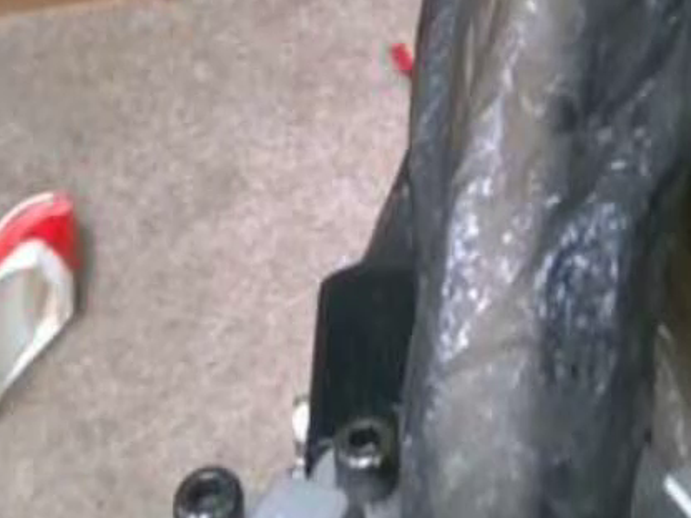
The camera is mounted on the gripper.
Prompt: For this image, is the spot at 185,24 less than 10 in away from the camera? Return a boolean.
Response: False

Prompt: distance from the spot at 133,253 to the spot at 347,50 in inches?
Response: 9.2

Prompt: Nearer to camera: the spot at 7,4, or the spot at 133,253?
Response: spot at 133,253

